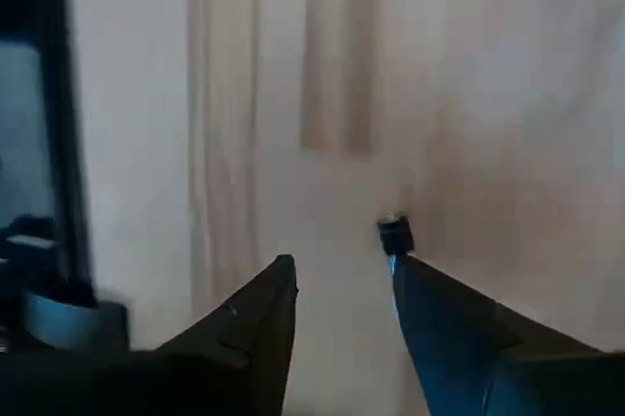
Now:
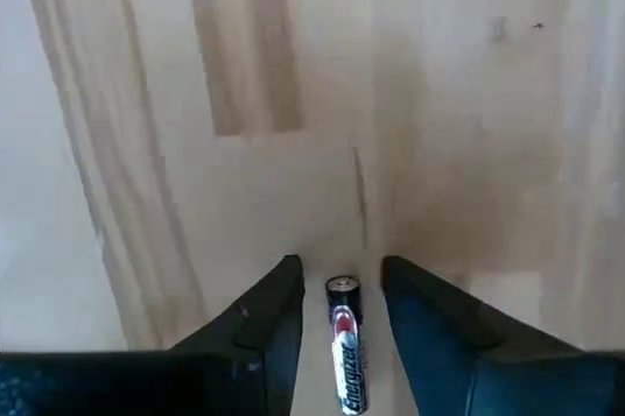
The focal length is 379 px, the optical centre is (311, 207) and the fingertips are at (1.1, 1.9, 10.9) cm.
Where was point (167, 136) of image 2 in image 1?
[262, 144]
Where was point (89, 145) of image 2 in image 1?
[201, 145]
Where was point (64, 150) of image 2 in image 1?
[183, 143]
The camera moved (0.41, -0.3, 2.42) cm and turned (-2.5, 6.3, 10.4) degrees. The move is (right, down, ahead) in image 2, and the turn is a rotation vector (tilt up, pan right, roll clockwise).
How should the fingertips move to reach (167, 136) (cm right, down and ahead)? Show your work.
Match in image 1: (262, 144)
Lens distortion: small
With the camera's turn undone = (262, 144) rotated by (2.5, -6.3, -10.4) degrees = (206, 139)
Parallax in x = 206 - 167 = 39 px
Pixels from centre = 206 - 311 = -105 px
Depth = (focal length * move right - pixels from centre * move ahead) / parallax = (379 * 0.41 - (-105) * 2.42) / 39 = (155.39 - (-254.1)) / 39 = 409.49 / 39 = 10.5 cm
Right of the camera = (x - centre x) * depth / focal length = (167 - 311) * 10.5 / 379 = -4.0 cm
Down from the camera = (y - centre y) * depth / focal length = (136 - 207) * 10.5 / 379 = -2.0 cm
Offset = (right, down, depth) - fingertips = (-4.0, -2.0, 10.5) - (1.1, 1.9, 10.9) = (-5.1, -3.9, -0.4) cm
Between the fingers? no
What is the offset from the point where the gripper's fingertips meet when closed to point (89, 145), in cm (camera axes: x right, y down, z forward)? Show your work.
Match in image 1: (201, 145)
Lens distortion: small
With the camera's turn undone = (201, 145) rotated by (2.5, -6.3, -10.4) degrees = (142, 151)
Parallax in x = 142 - 89 = 53 px
Pixels from centre = 142 - 311 = -169 px
Depth = (focal length * move right - pixels from centre * move ahead) / parallax = (379 * 0.41 - (-169) * 2.42) / 53 = (155.39 - (-408.98)) / 53 = 564.37 / 53 = 10.6 cm
Right of the camera = (x - centre x) * depth / focal length = (89 - 311) * 10.6 / 379 = -6.2 cm
Down from the camera = (y - centre y) * depth / focal length = (145 - 207) * 10.6 / 379 = -1.7 cm
Offset = (right, down, depth) - fingertips = (-6.2, -1.7, 10.6) - (1.1, 1.9, 10.9) = (-7.3, -3.6, -0.3) cm
Between the fingers? no
